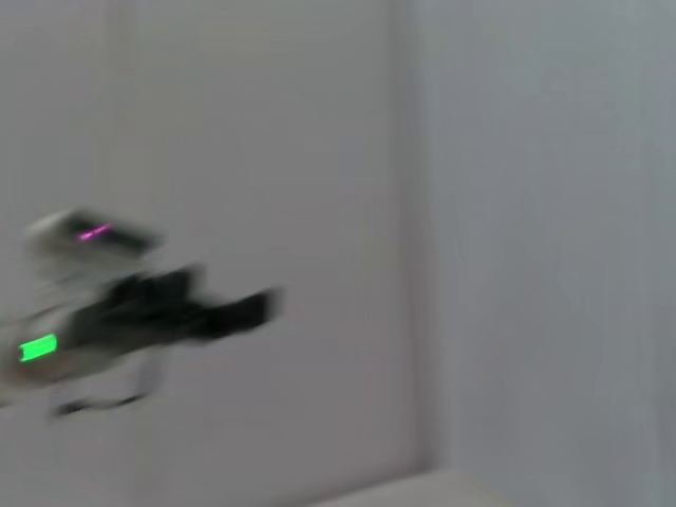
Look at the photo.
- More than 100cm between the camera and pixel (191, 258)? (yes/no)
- no
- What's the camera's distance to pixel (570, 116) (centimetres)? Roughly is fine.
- 52cm
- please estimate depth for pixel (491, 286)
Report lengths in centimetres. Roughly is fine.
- 65cm
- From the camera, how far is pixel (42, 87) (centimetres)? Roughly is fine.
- 70cm
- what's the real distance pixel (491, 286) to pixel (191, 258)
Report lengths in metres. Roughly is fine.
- 0.35m
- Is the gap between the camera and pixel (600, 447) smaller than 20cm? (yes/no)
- no
